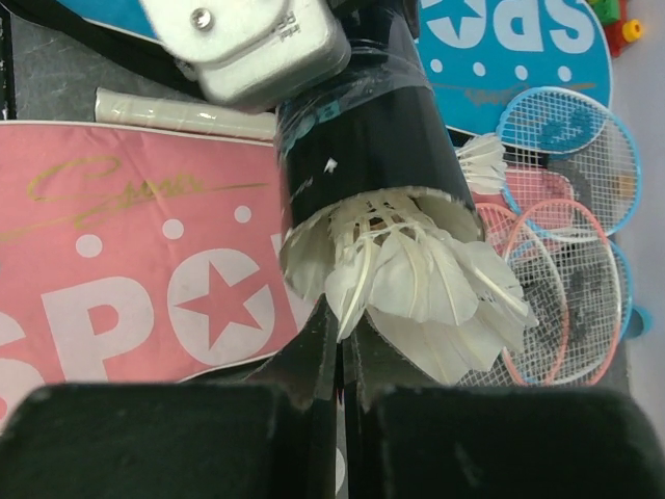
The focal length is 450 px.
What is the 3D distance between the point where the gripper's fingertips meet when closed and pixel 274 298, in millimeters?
282

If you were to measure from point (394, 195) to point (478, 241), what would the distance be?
0.030 m

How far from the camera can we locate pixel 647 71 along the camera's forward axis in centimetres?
60.3

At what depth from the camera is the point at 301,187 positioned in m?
0.135

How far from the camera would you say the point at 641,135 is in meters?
0.615

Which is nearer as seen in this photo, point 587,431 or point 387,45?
point 587,431

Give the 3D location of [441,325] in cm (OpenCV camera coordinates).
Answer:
(3.0, 2.1, 12.3)

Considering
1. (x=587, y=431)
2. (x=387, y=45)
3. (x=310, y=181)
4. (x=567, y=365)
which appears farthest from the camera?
(x=567, y=365)

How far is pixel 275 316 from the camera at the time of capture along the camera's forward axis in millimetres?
422

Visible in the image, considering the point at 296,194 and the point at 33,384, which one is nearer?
the point at 296,194

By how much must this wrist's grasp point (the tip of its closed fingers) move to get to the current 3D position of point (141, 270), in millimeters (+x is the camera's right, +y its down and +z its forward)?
(-164, 1, 234)

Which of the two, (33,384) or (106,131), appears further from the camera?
(106,131)

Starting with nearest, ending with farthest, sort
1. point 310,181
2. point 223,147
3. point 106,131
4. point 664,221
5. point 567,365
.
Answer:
point 310,181 < point 106,131 < point 223,147 < point 567,365 < point 664,221

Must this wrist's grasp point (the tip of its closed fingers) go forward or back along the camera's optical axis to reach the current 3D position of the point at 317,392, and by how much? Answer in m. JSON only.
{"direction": "back", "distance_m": 0.078}

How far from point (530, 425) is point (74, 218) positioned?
40.2 cm

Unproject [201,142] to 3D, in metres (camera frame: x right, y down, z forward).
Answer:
(-0.117, -0.095, 0.404)

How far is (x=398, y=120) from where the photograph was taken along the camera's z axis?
0.135m

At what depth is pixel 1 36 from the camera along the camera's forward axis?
369 mm

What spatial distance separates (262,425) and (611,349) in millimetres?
645

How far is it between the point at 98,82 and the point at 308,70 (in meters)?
0.346

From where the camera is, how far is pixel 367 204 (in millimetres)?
132

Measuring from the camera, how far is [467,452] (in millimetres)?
31

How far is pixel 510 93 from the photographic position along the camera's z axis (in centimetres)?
54.3

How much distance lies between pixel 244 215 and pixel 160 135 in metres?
0.099

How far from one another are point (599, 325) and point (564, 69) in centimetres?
33.4

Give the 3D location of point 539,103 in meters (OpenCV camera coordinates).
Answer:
(0.257, -0.181, 0.547)

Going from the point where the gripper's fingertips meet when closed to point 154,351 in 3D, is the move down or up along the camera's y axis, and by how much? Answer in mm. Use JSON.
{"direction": "down", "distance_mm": 69}
